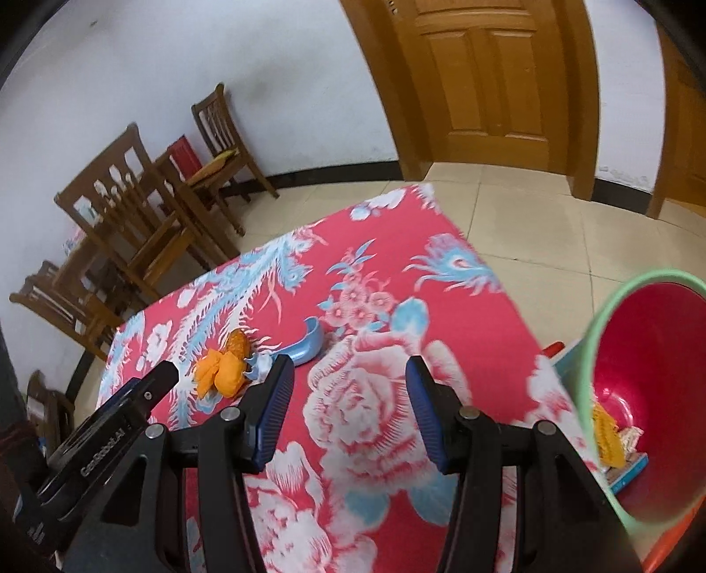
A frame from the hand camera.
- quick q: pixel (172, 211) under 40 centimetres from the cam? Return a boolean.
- False
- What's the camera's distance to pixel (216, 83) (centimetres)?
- 119.1 centimetres.
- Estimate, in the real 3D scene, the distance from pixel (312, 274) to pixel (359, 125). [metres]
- Somewhere around 1.252 metres.
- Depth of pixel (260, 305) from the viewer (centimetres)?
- Looks like 26.6 centimetres.
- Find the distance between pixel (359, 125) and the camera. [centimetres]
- Close to 119.8 centimetres.
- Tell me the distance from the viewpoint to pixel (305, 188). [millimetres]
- I'd estimate 1697 millimetres.
